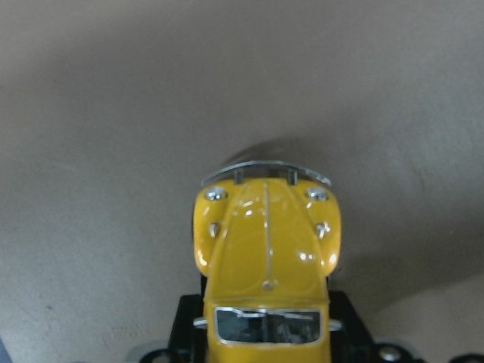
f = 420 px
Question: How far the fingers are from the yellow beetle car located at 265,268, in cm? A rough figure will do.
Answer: That's about 5 cm.

